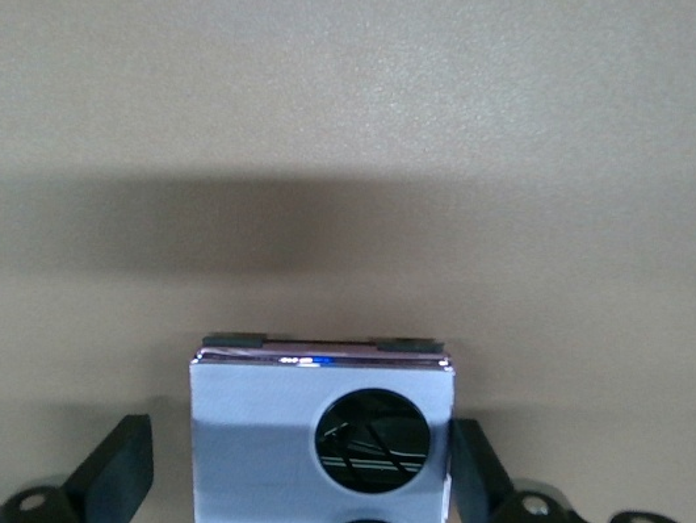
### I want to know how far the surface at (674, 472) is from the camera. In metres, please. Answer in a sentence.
Relative to the camera, the surface at (674, 472) sits at a depth of 0.165m.

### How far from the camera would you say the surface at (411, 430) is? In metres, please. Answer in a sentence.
The camera sees the surface at (411, 430) at a depth of 0.144m.

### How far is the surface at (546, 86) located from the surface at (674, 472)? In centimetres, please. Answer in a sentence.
The distance separating the surface at (546, 86) and the surface at (674, 472) is roughly 12.8cm.

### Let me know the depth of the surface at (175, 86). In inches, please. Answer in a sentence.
The camera is separated from the surface at (175, 86) by 5.6in.

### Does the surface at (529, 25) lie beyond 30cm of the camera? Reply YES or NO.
NO.

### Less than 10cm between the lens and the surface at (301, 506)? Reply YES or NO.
NO.

